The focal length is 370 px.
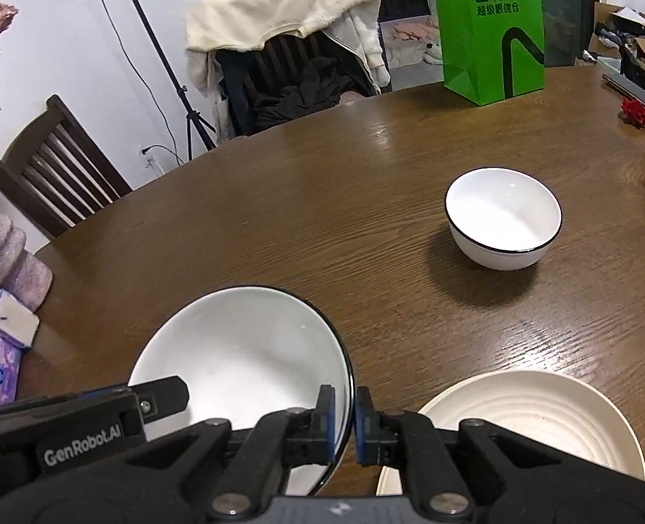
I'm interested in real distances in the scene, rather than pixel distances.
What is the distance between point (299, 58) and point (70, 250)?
101.0cm

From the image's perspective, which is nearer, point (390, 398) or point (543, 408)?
point (543, 408)

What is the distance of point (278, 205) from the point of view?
0.50 meters

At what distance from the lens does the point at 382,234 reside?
16.38 inches

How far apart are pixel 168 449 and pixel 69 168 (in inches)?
44.24

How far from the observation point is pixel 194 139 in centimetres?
169.9

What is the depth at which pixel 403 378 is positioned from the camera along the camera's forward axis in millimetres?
303

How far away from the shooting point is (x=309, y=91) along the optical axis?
3.953 feet

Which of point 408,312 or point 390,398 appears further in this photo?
point 408,312

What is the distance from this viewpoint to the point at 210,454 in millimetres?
72

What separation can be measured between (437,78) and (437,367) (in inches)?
98.70

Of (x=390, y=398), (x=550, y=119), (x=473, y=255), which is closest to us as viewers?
(x=390, y=398)

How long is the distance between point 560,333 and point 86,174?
1.20m

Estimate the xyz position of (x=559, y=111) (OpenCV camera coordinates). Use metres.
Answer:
(0.399, -0.275, 0.507)

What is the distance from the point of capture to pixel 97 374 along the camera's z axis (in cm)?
39.8

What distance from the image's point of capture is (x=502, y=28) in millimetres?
462

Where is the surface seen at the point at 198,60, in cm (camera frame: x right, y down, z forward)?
(-42.2, -69.2, 107.7)

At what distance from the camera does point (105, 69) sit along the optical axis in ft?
4.11

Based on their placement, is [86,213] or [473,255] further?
[86,213]

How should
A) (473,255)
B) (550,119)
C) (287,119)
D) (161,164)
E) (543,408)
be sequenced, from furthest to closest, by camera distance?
1. (161,164)
2. (287,119)
3. (550,119)
4. (473,255)
5. (543,408)

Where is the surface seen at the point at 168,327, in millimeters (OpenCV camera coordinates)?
(-76, 30, 168)

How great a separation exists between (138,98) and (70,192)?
2.895ft

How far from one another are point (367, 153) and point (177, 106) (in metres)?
1.40
